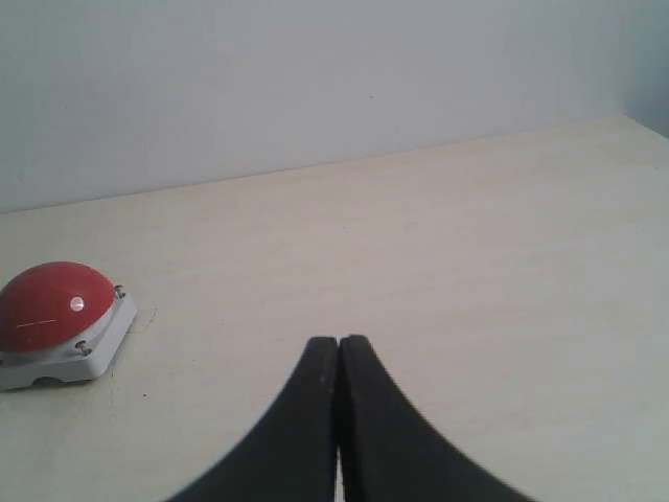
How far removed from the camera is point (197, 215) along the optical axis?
1.993 feet

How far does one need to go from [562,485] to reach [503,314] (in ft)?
0.460

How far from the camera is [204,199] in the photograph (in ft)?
2.113

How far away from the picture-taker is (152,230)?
591 millimetres

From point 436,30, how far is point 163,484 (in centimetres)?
54.3

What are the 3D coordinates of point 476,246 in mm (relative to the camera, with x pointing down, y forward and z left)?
(16, 481, -134)

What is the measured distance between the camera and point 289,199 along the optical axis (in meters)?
0.617

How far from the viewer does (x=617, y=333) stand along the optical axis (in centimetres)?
36.7

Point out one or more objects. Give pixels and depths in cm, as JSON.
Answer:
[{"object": "red button", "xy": [52, 303], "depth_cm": 37.9}]

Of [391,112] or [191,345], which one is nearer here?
[191,345]

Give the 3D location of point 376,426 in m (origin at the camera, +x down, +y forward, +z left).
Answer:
(0.030, 0.079, -0.007)

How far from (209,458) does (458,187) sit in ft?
1.284

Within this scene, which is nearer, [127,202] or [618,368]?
[618,368]

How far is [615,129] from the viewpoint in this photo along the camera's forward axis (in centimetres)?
66.7

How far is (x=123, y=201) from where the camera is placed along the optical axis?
671 mm

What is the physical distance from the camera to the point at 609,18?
62.7 centimetres

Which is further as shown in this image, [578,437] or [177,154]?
[177,154]

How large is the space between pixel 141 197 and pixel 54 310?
12.46 inches
